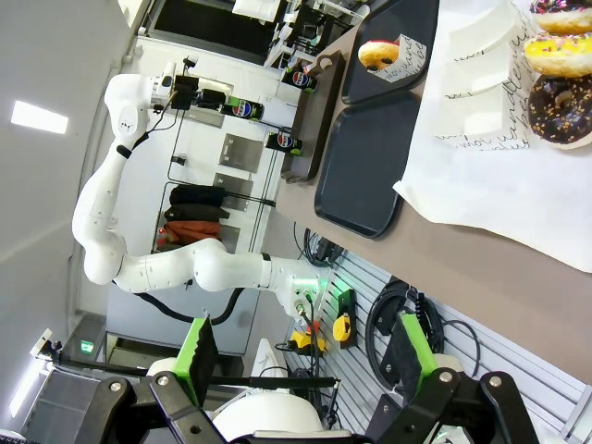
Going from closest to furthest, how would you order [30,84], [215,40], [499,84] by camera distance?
1. [499,84]
2. [30,84]
3. [215,40]

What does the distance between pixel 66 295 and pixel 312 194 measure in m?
3.57

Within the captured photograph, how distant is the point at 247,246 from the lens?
4094mm

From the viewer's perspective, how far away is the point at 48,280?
273.0cm

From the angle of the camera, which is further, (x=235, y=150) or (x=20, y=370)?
(x=235, y=150)

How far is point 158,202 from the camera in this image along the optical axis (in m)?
3.78

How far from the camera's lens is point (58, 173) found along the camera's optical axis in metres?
2.68

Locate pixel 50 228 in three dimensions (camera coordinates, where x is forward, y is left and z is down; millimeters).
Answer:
(2675, 2314, -43)

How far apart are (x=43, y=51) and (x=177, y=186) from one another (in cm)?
217.0

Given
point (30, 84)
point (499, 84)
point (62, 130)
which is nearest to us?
point (499, 84)

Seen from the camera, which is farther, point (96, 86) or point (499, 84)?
point (96, 86)

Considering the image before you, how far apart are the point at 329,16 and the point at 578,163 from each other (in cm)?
266.9

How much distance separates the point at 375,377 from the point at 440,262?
37.1 centimetres

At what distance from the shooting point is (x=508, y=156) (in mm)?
291

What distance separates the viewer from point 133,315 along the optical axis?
3.70 m

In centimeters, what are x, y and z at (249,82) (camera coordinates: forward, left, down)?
(369.6, 49.2, -176.4)

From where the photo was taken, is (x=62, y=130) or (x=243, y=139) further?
(x=243, y=139)

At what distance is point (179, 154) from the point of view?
369.6 cm

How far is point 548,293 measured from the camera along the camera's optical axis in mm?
229

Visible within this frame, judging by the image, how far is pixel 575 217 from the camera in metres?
0.21

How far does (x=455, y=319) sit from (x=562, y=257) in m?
0.28

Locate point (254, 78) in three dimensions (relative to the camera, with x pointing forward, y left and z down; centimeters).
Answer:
(369.8, 42.8, -182.5)

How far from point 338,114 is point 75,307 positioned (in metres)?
3.96
